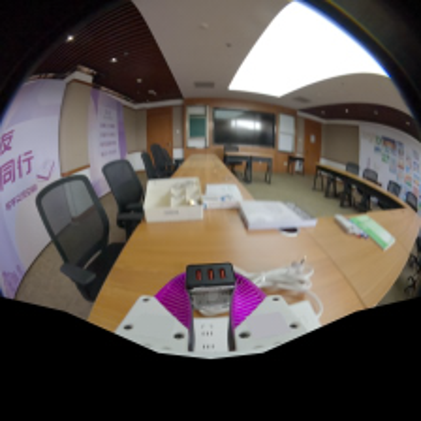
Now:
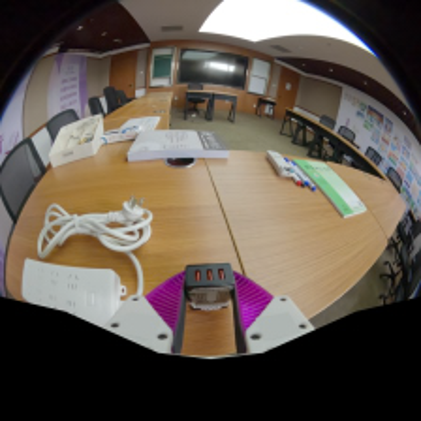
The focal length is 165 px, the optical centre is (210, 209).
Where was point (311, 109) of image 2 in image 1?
[335, 158]
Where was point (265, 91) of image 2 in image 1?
[293, 147]
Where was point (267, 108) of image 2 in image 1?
[297, 164]
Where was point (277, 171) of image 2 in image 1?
[345, 230]
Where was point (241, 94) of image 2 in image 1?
[273, 154]
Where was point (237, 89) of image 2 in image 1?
[268, 148]
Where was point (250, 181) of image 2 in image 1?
[335, 240]
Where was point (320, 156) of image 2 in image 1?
[351, 204]
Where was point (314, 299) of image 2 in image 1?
[380, 293]
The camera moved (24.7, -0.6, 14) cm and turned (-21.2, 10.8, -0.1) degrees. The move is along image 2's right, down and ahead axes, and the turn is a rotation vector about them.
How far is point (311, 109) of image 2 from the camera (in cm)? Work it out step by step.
Same point in image 1: (335, 158)
Lens distortion: too large to triangulate
Depth by eye ≈ 457.1 cm
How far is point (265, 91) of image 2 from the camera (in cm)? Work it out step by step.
Same point in image 1: (293, 147)
Lens distortion: too large to triangulate
Depth by eye ≈ 460.0 cm
